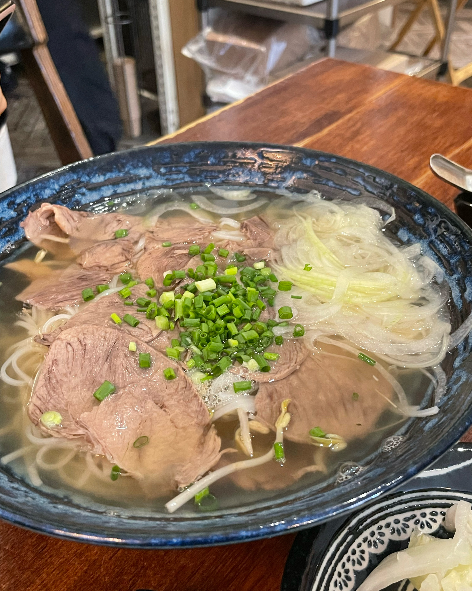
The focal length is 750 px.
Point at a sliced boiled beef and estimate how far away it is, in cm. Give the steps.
Location: (127, 407)
Edges: (49, 352), (210, 467)
Size in pixels = sqrt((210 - 49)**2 + (467 - 352)**2) = 198 px
Real size ~ 8.5 cm
Distance = focal length * real size / size in pixels = 750 * 8.5 / 198 = 32.2 cm
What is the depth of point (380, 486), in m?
0.27
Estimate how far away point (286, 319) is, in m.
0.35
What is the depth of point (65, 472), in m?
0.30
